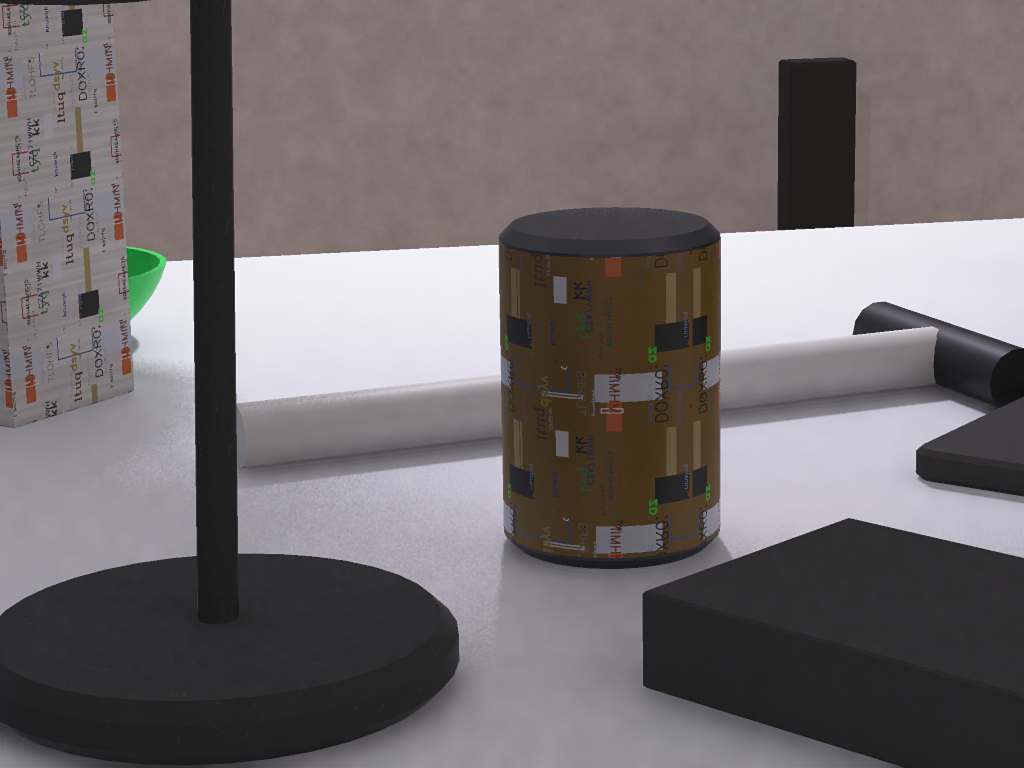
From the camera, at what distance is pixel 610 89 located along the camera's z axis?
415.5 cm

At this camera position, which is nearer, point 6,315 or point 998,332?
point 6,315

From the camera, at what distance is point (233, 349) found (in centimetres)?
69.6

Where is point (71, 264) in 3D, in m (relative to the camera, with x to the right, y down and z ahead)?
(-0.185, -0.050, 1.010)

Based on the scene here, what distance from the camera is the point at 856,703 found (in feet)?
2.072

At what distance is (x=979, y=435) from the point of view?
907 millimetres

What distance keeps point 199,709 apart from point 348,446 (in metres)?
0.305

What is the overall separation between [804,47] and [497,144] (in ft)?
1.829

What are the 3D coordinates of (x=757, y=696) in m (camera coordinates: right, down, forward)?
(0.067, 0.085, 0.655)

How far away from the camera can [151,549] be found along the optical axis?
0.825m

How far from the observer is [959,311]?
46.82 inches

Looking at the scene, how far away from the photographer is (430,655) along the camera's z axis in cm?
67.0

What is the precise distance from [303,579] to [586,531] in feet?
0.346

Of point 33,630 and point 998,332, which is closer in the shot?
point 33,630

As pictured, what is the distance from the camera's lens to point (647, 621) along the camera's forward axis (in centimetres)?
68.0

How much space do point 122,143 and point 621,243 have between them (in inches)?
135.29

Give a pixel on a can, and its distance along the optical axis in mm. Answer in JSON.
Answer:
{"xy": [610, 385], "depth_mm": 775}

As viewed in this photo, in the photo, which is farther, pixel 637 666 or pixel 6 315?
pixel 6 315
